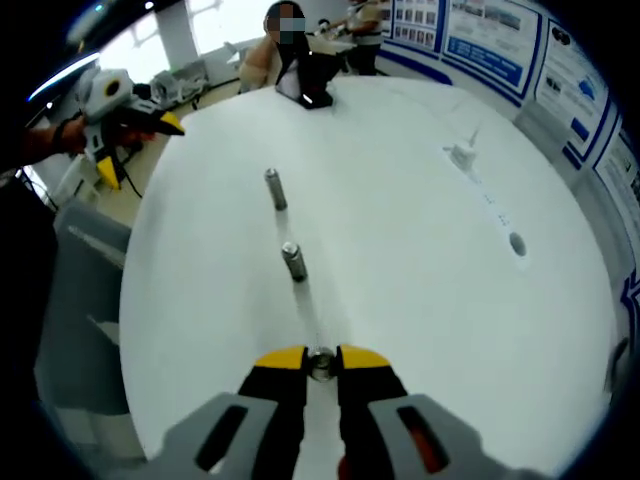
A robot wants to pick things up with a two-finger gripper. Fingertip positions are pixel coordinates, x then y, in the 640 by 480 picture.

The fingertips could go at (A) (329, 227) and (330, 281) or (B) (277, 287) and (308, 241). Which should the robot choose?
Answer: B

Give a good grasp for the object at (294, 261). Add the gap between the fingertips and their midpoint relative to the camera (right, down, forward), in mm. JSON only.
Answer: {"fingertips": [[276, 272], [315, 257]], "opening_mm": 38, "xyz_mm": [-24, 15, 184]}

